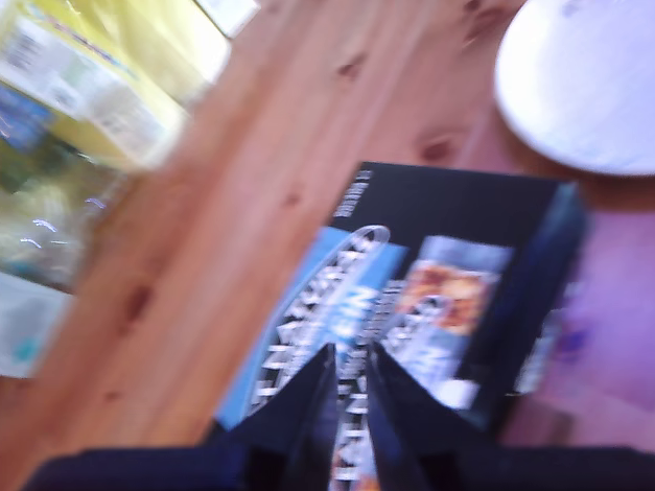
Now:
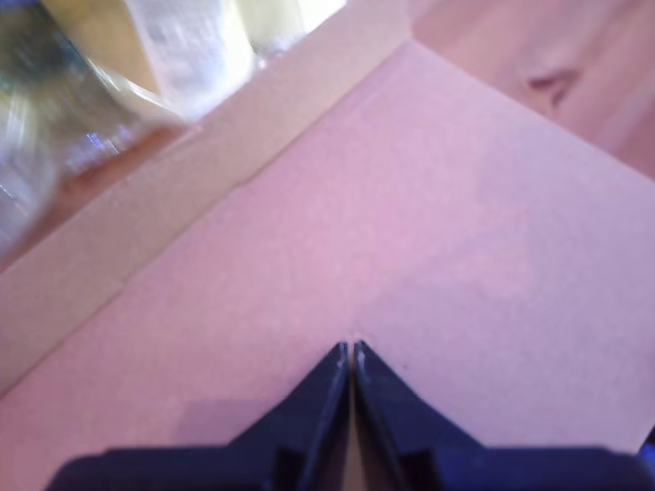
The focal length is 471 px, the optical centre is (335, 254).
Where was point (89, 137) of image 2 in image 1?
[98, 197]
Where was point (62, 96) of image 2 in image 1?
[73, 179]
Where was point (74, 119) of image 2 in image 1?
[85, 189]
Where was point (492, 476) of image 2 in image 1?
on the gripper
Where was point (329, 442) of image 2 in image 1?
on the gripper
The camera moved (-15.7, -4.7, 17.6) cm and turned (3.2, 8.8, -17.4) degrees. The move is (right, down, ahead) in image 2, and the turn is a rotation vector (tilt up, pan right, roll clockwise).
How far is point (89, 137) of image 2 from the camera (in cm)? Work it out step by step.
In image 1: (98, 197)
Lens distortion: small
Without the rotation = (98, 197) rotated by (-3.2, -8.8, 17.4) degrees = (31, 134)
Disparity in x = 31 - 89 = -58 px
Pixels from centre = 31 - 335 = -304 px
Depth = (focal length · move right - pixels from centre · move ahead) / disparity = (471 · (-15.7) - (-304) · 17.6) / (-58) = (-7394.7 - (-5350.4)) / (-58) = -2044.3 / (-58) = 35.2 cm
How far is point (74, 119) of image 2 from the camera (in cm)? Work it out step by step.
In image 1: (85, 189)
Lens distortion: small
Without the rotation = (85, 189) rotated by (-3.2, -8.8, 17.4) degrees = (19, 121)
Disparity in x = 19 - 74 = -55 px
Pixels from centre = 19 - 335 = -316 px
Depth = (focal length · move right - pixels from centre · move ahead) / disparity = (471 · (-15.7) - (-316) · 17.6) / (-55) = (-7394.7 - (-5561.6)) / (-55) = -1833.1 / (-55) = 33.3 cm
